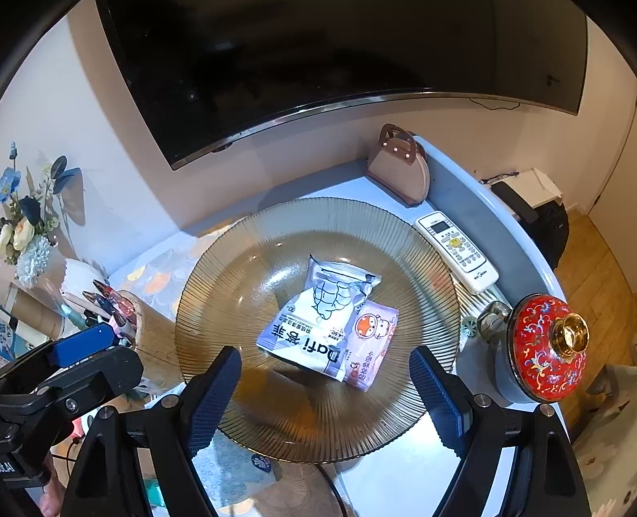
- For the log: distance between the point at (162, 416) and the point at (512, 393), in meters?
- Just about 0.24 m.
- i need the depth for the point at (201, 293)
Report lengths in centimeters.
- 24 cm.
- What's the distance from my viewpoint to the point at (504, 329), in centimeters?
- Roughly 17 cm from the viewpoint.
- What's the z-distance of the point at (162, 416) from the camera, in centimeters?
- Roughly 6 cm.
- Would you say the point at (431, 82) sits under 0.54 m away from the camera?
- yes
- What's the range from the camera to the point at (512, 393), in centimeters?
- 14 cm or so.
